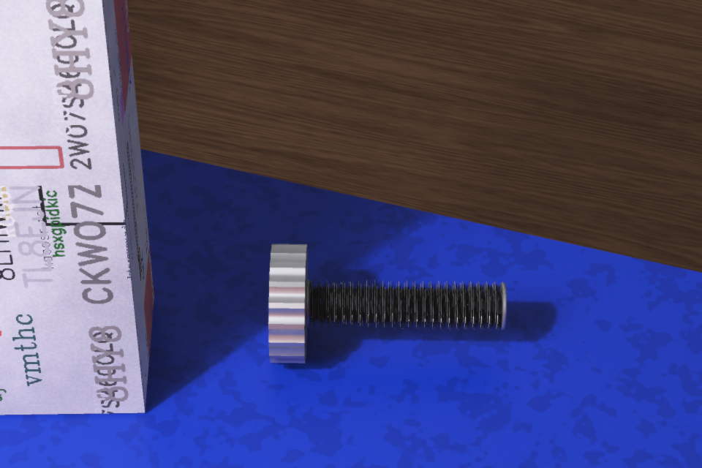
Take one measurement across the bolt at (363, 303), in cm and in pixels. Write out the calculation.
Actual size ≈ 7.6 cm
Endpoints: (268, 303), (506, 303)
Apparent size = 506 − 268 = 238 px
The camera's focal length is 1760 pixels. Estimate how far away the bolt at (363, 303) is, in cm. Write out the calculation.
Distance = focal length × actual size ÷ apparent size = 1760 × 7.6 ÷ 238 = 56.2 cm
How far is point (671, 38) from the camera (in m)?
2.109
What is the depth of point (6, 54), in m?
0.459
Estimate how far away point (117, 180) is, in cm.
48.9
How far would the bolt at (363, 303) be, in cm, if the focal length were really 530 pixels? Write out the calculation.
Distance = focal length × actual size ÷ apparent size = 530 × 7.6 ÷ 238 = 16.9 cm
